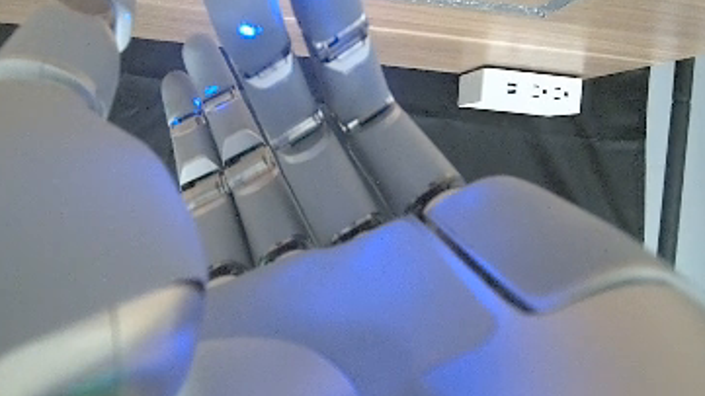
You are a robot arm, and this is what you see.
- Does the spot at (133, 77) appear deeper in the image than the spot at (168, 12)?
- Yes
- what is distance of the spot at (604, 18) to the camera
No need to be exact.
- Approximately 16 in.
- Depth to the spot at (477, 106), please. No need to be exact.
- Somewhere near 25 in.
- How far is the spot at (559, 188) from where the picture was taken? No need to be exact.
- Approximately 28 in.
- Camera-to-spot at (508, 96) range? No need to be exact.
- Somewhere near 25 in.
